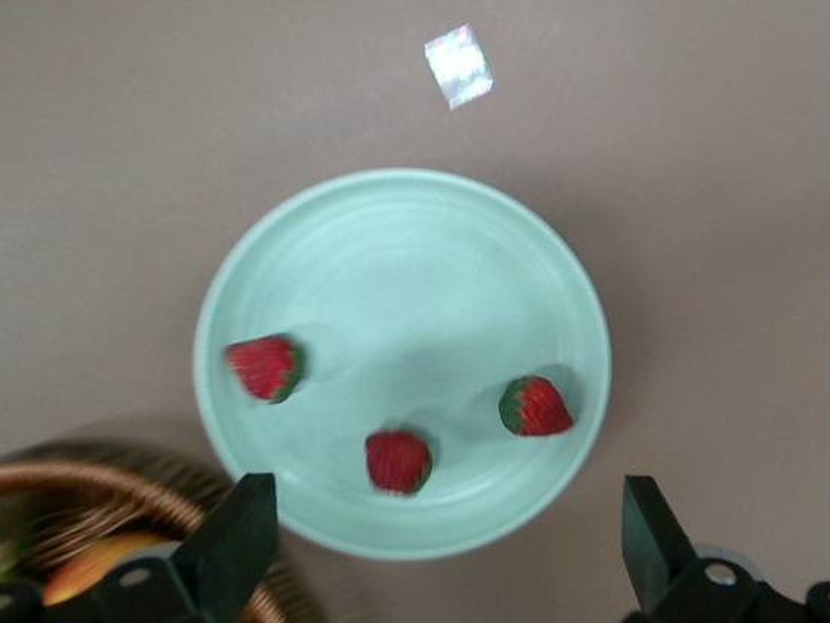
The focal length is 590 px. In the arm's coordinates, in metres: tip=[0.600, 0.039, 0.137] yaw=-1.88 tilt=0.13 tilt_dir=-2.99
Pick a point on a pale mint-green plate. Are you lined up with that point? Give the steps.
Pale mint-green plate: pixel (425, 291)
Going straight down, the gripper lands at: (452, 330)
Gap right in the image ≈ -0.013 m
Gap up in the image ≈ 0.021 m
Image right, in the arm's axes = (cos(yaw), sin(yaw)) = (cos(-1.88), sin(-1.88)) = (-0.304, -0.953)
Image up, in the arm's axes = (-sin(yaw), cos(yaw)) = (0.953, -0.304)
Move = gap right * image right + gap up * image up = -0.013 * (-0.304, -0.953) + 0.021 * (0.953, -0.304) = (0.024, 0.006) m
Goal = tip + move = (0.600, 0.039) + (0.024, 0.006) = (0.624, 0.045) m
Length of the move = sqrt(0.024^2 + 0.006^2) = 0.025 m
Lined up (within 0.02 m)? 0.025 >= 0.02, so no
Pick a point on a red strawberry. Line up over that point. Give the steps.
Red strawberry: pixel (532, 407)
Going straight down, the gripper lands at: (452, 330)
Gap right in the image ≈ 0.039 m
Gap up in the image ≈ -0.033 m
Image right, in the arm's axes = (cos(yaw), sin(yaw)) = (cos(-1.88), sin(-1.88)) = (-0.304, -0.953)
Image up, in the arm's axes = (-sin(yaw), cos(yaw)) = (0.953, -0.304)
Move = gap right * image right + gap up * image up = 0.039 * (-0.304, -0.953) + (-0.033) * (0.953, -0.304) = (-0.043, -0.027) m
Goal = tip + move = (0.600, 0.039) + (-0.043, -0.027) = (0.557, 0.012) m
Length of the move = sqrt((-0.043)^2 + (-0.027)^2) = 0.051 m
Lined up already (within 0.02 m)? 0.051 >= 0.02, so no
